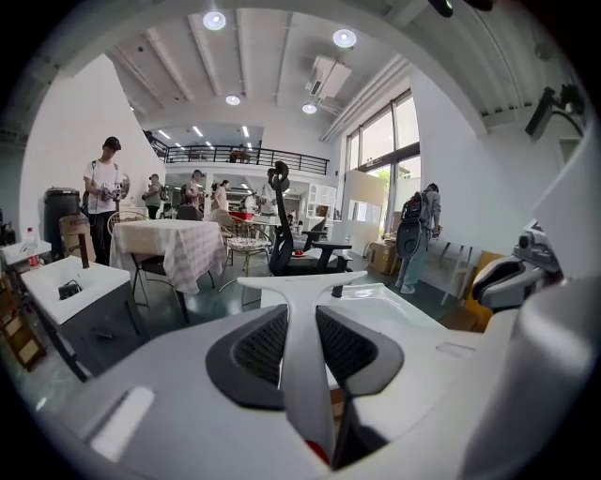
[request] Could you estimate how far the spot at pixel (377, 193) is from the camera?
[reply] 3.02 m
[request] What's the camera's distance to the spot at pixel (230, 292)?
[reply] 1.25 m
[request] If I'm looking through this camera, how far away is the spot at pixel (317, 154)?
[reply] 6.01 m
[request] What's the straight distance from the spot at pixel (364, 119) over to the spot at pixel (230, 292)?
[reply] 6.27 m
